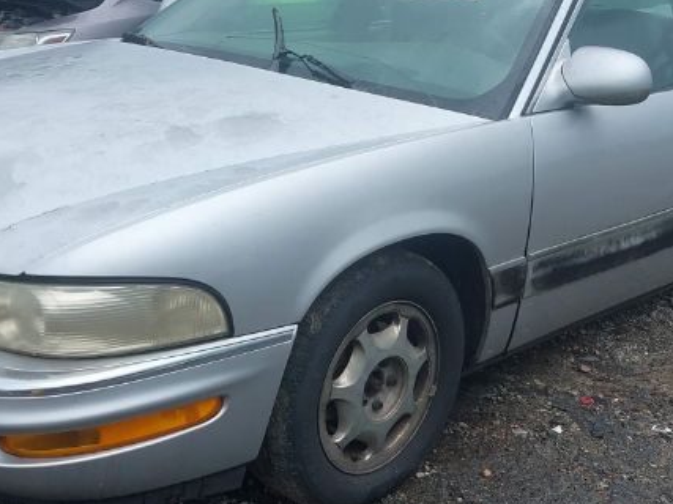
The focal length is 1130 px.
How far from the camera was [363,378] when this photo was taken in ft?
9.52

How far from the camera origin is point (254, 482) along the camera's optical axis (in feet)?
10.2

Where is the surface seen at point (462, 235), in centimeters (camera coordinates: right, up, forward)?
(34, 4, 305)

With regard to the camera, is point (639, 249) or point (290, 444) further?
point (639, 249)

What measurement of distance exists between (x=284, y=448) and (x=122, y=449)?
471mm

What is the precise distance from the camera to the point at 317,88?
333 centimetres

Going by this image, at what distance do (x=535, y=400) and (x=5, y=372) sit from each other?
6.51 ft

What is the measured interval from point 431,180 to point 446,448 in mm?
922

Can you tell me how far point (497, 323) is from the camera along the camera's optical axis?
3.31m

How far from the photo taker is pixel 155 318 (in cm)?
240

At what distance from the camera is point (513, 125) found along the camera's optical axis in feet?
10.5

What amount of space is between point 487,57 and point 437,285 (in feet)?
2.58

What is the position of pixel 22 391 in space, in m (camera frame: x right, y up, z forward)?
(-0.64, -0.28, 2.30)

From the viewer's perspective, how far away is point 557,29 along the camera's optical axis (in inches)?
135

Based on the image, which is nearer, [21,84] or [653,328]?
[21,84]

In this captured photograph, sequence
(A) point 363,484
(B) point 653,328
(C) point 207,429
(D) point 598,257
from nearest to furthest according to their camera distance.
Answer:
(C) point 207,429 < (A) point 363,484 < (D) point 598,257 < (B) point 653,328

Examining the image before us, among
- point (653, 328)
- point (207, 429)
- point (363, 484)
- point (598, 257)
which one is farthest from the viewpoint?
point (653, 328)

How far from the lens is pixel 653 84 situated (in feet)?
12.2

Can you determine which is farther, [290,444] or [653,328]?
[653,328]

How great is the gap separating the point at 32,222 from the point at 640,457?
6.58ft

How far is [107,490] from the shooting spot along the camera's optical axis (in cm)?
247

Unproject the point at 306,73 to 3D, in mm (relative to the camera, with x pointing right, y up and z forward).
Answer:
(-92, 549, 3471)

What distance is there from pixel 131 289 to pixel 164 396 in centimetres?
24
